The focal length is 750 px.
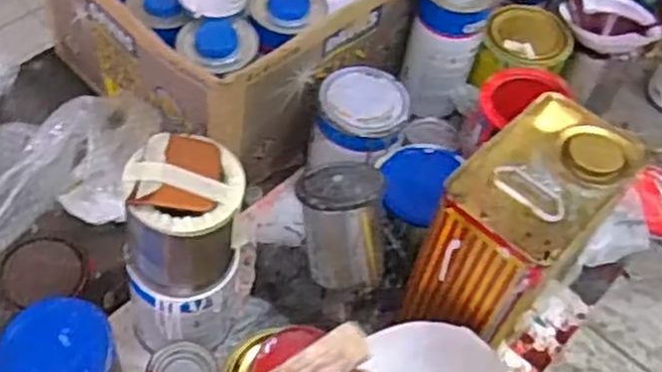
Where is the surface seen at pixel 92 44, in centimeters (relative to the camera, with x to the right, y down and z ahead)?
(-29.0, -17.2, 87.9)

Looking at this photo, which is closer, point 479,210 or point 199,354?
point 479,210

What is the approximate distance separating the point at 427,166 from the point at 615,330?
3.494 ft

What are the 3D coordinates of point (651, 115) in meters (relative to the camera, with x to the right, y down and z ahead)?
(0.438, -0.100, 1.098)

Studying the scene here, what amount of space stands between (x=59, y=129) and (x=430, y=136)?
1.428ft

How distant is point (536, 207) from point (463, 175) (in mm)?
62

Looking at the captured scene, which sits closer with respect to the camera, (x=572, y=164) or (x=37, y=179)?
(x=572, y=164)

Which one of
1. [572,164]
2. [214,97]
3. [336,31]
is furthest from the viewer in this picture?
[336,31]

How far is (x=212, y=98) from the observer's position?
751 millimetres

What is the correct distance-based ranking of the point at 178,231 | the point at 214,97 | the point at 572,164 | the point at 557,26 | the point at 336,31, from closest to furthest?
1. the point at 178,231
2. the point at 572,164
3. the point at 214,97
4. the point at 336,31
5. the point at 557,26

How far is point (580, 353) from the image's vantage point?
1.675 metres

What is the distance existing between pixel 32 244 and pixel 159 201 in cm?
32.3

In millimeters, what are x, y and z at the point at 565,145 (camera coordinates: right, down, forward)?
(197, -36, 670)

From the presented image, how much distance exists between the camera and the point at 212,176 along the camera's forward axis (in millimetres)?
623

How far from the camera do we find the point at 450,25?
2.911 ft

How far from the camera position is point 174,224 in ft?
1.928

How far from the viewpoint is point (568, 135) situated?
0.675 metres

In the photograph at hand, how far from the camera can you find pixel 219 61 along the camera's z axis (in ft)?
2.468

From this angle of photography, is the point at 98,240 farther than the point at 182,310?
Yes

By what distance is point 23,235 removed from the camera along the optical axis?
830mm

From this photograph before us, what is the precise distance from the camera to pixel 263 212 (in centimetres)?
90.2

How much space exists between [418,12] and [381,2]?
0.214 ft

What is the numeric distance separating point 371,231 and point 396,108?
0.168 m
